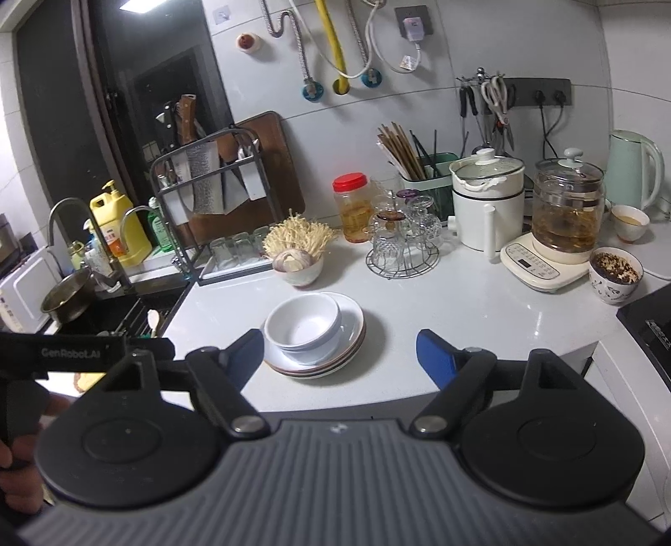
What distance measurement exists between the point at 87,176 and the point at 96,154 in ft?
0.383

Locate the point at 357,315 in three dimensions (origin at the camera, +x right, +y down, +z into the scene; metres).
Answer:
(0.029, 0.094, 0.507)

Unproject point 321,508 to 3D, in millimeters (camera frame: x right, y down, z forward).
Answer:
(-3, 38, 36)

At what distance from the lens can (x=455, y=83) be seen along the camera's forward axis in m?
0.705

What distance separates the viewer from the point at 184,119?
60.5 cm

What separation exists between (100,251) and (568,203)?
142.4cm

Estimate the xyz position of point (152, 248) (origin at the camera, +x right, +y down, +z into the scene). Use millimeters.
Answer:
(-743, -39, 1068)

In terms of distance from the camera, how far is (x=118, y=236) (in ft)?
3.007

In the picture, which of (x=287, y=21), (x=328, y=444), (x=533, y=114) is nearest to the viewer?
(x=328, y=444)

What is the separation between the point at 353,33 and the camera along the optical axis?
635 millimetres

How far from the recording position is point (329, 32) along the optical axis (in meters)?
0.597

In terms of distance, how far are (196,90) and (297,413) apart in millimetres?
922

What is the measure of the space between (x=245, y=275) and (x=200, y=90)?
586 millimetres

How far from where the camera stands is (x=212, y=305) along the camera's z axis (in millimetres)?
727

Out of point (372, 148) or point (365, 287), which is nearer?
point (365, 287)

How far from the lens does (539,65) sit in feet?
2.111

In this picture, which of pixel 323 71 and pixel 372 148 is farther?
pixel 372 148

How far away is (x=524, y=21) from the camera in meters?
0.579

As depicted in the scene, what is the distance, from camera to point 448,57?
0.670m

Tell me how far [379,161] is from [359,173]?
0.236 ft

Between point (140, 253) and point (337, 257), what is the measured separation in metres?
0.778

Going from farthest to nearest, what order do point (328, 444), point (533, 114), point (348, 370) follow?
point (533, 114) → point (348, 370) → point (328, 444)

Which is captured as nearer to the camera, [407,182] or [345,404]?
[345,404]
